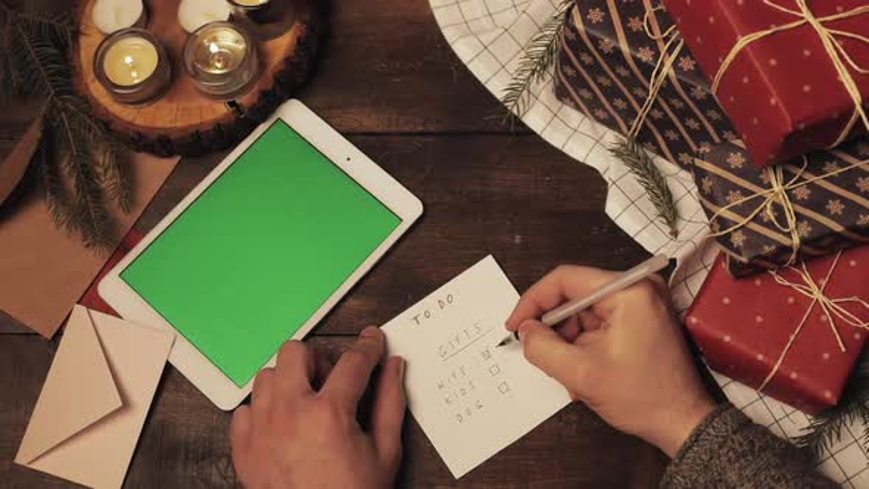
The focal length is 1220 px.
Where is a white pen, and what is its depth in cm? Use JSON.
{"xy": [600, 293], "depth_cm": 79.7}
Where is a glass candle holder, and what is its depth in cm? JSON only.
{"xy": [133, 67], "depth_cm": 86.9}
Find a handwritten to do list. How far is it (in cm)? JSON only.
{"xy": [469, 368], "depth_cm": 85.4}
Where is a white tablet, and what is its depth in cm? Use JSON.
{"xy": [261, 251], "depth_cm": 88.0}
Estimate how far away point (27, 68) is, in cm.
88.3
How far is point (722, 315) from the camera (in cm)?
80.0
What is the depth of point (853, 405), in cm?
80.5
